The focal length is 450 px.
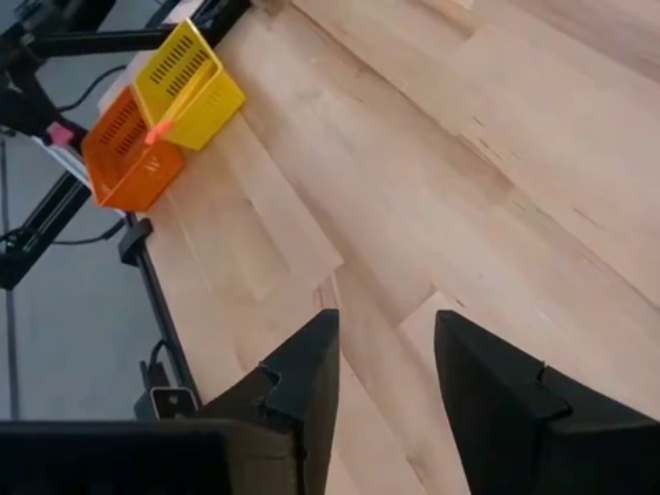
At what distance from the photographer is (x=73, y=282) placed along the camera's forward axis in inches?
87.83

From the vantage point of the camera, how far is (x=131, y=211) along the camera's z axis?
56.8 centimetres

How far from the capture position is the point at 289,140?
18.76 inches

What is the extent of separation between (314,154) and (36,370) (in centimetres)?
229.3

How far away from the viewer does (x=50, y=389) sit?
2.037 metres

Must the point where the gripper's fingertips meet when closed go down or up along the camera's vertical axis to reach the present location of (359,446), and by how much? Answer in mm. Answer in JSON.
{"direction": "down", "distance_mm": 126}

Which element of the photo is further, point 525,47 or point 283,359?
point 525,47

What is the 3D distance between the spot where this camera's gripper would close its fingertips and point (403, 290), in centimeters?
24.0

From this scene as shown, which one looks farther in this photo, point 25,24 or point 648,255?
point 25,24

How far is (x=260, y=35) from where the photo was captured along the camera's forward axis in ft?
1.876

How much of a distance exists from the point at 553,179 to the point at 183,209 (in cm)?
40.7

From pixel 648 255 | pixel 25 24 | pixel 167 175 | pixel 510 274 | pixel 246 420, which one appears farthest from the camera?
pixel 167 175

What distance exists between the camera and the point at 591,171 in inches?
11.59

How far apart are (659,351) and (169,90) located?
24.16 inches

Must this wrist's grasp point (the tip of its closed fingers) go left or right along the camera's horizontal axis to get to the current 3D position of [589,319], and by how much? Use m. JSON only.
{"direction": "right", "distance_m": 0.145}

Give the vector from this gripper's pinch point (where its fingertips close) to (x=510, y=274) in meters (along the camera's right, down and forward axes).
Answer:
(0.110, -0.001, 0.195)

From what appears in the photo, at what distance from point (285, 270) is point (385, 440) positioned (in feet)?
0.580

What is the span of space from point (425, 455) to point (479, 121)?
0.256 meters

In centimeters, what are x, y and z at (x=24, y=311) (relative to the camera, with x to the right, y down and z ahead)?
(-162.3, 34.0, 241.7)

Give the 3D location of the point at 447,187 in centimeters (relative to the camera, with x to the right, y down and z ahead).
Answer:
(9.4, -4.8, 35.2)

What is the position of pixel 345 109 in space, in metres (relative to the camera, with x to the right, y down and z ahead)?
(0.016, -0.138, 0.445)

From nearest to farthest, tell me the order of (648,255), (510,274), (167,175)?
1. (648,255)
2. (510,274)
3. (167,175)

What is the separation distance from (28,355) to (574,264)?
262.0cm

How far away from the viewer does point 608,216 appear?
27.9 cm

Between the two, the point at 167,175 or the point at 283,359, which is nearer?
the point at 283,359

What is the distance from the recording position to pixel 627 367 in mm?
248

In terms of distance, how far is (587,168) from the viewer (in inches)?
11.66
